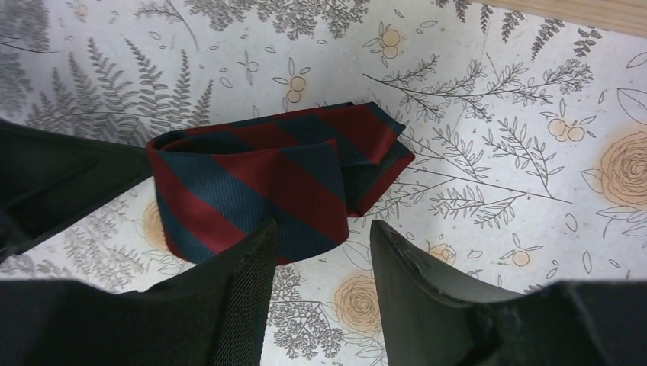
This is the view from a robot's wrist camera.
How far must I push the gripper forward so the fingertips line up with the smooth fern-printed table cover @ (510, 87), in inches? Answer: 3.1
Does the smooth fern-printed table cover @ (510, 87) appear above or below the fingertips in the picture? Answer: above
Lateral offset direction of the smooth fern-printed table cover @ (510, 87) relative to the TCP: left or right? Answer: right
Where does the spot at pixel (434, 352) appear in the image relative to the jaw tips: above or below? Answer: below
